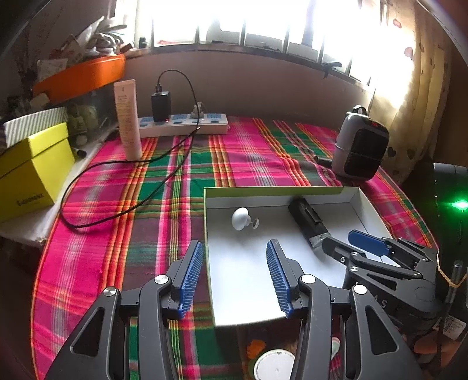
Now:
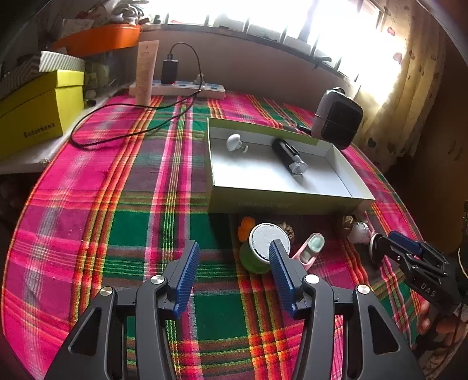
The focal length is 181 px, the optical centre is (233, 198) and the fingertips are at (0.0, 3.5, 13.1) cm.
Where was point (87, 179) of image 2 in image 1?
[83, 278]
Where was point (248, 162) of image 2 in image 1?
[260, 241]
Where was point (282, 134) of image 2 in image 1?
[301, 190]
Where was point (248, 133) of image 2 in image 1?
[259, 198]
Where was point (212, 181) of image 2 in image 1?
[212, 312]
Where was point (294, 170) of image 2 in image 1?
[316, 244]
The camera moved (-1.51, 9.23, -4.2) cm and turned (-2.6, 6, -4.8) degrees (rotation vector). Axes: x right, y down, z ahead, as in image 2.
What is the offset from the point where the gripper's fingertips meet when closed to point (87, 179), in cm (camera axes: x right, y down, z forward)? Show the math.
In image 1: (83, 278)
Lens distortion: too large to triangulate
Depth ≈ 16.2 cm
Right of the camera ≈ -17.4 cm
Down from the camera ≈ -2.3 cm
From the fingertips = (right, down, depth) − fingertips = (-17.4, -2.3, 16.2) − (0.0, 3.5, 13.1) = (-17.4, -5.8, 3.1) cm
Between the fingers? no
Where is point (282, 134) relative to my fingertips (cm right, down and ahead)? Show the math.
In image 1: (301, 190)
Lens distortion: too large to triangulate
Depth ≈ 27.8 cm
Right of the camera ≈ 8.1 cm
Down from the camera ≈ -10.6 cm
From the fingertips = (right, down, depth) − fingertips = (8.1, -10.6, 27.8) − (0.0, 3.5, 13.1) = (8.1, -14.1, 14.7) cm
Between the fingers? no
